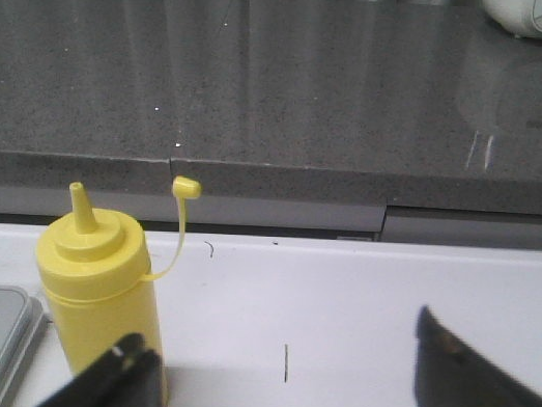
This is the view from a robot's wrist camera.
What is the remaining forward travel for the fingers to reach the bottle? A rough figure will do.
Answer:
16 centimeters
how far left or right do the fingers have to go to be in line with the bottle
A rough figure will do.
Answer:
left 10 centimeters
